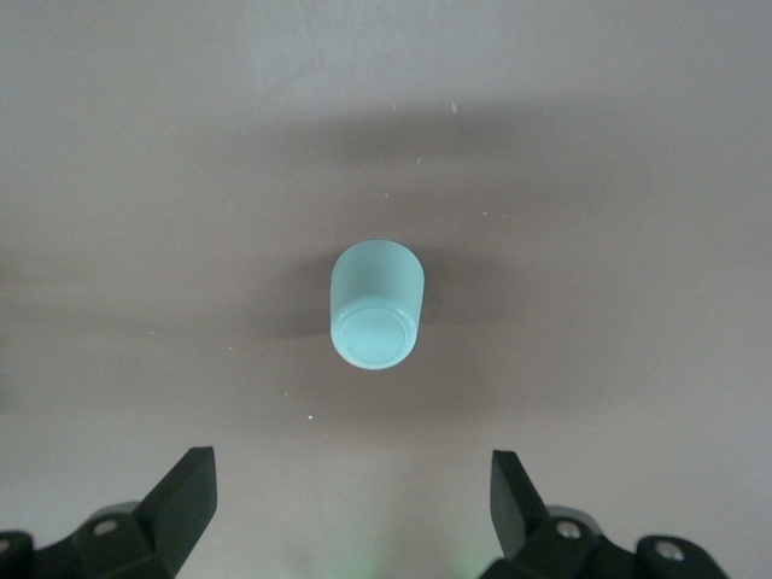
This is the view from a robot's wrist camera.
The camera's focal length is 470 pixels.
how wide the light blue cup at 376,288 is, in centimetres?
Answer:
About 6.3 cm across.
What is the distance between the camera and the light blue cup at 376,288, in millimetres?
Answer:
About 304 mm.
